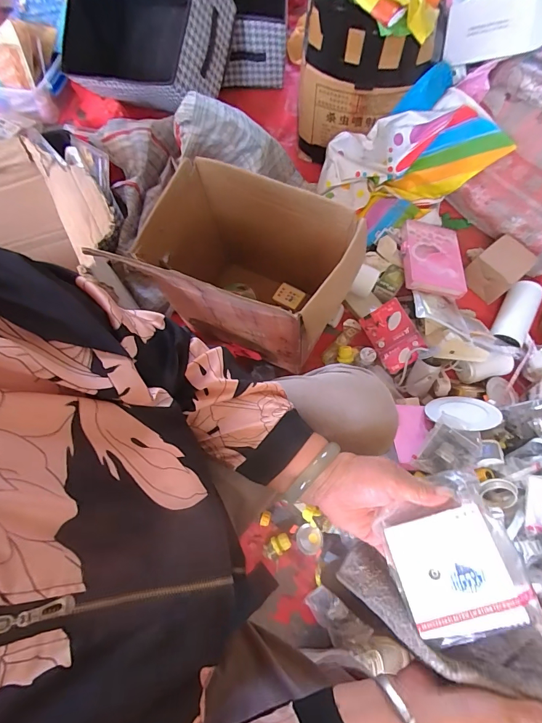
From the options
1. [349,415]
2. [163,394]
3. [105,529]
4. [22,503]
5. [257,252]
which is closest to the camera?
[22,503]

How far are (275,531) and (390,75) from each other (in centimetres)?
107.1

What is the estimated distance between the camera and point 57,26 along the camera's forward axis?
1371 mm

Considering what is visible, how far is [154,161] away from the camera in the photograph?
1038mm

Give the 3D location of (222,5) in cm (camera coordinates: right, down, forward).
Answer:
(-12.7, -94.3, 100.8)

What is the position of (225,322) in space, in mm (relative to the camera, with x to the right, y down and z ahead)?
(-84, -71, 681)

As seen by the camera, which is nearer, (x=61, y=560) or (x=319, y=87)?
(x=61, y=560)

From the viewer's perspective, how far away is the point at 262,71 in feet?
4.108

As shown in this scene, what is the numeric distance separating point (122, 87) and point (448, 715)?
4.831 ft

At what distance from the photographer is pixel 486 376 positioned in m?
0.860

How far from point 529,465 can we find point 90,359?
0.782 metres

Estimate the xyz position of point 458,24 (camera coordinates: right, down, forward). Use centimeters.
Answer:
(46.6, -83.2, 93.3)

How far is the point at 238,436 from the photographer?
0.355 m

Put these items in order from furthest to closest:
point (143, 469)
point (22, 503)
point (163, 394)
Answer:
point (163, 394)
point (143, 469)
point (22, 503)

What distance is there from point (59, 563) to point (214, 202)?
733mm

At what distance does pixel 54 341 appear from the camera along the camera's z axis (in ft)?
0.718

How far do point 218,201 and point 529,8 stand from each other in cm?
85.8

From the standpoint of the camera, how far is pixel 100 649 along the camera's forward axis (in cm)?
19.3

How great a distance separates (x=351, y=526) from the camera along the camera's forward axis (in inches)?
13.74

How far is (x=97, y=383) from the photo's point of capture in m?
0.229

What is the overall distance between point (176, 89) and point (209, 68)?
0.120 metres

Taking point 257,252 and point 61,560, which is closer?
point 61,560

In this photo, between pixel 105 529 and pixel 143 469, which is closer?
pixel 143 469
